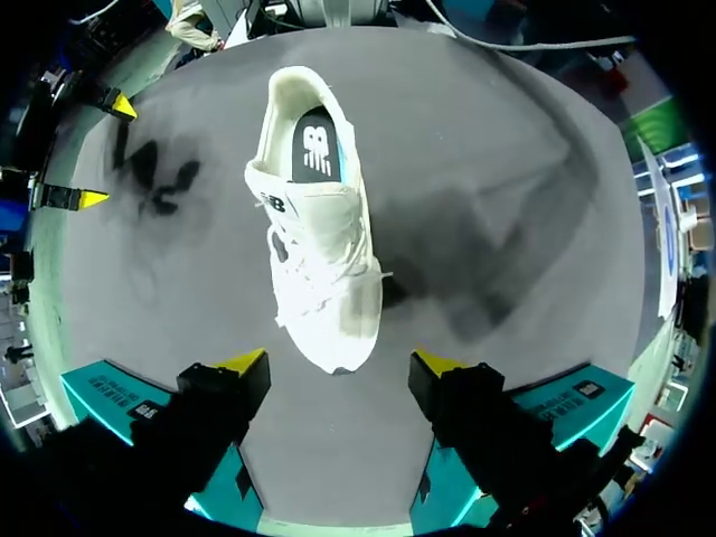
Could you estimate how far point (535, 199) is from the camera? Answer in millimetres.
Around 252mm.
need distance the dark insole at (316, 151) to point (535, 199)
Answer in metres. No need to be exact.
The distance is about 0.30m.
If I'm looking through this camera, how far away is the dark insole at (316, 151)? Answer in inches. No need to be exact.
I'd estimate 8in.
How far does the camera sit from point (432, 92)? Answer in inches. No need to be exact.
Somewhere near 10in.
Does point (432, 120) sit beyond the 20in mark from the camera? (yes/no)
no
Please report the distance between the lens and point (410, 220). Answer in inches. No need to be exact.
Point (410, 220) sits about 10in away.
